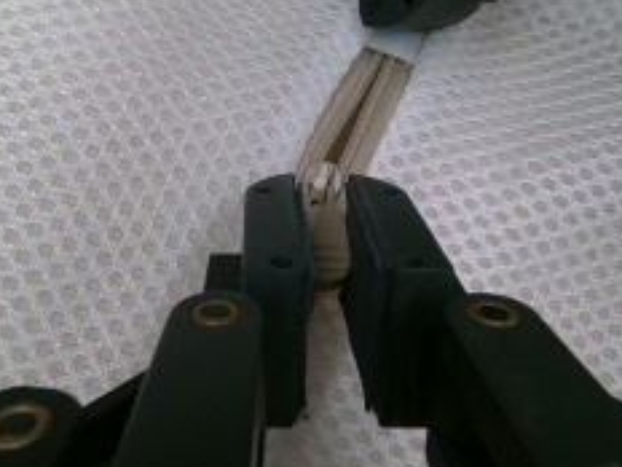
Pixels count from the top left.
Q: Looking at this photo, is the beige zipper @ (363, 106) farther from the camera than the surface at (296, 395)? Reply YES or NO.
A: YES
